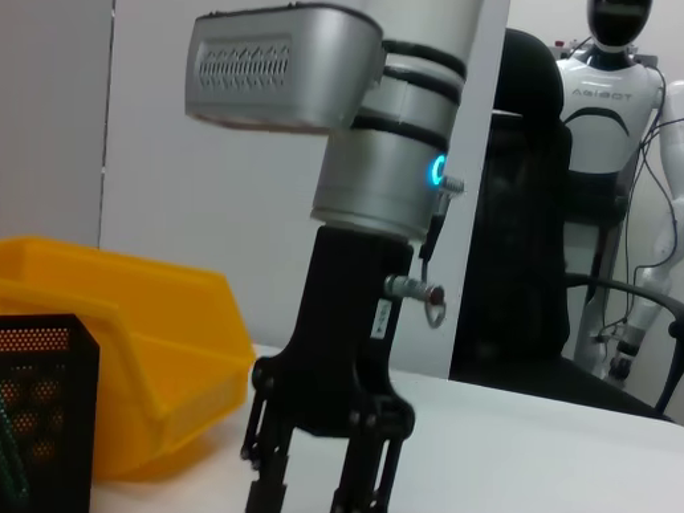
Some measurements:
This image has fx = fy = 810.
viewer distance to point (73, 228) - 83.1 centimeters
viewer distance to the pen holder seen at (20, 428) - 41.7 centimeters
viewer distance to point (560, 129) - 200.2 centimeters
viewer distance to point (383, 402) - 38.9 centimeters
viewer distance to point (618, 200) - 237.2 centimeters
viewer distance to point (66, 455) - 43.2 centimeters
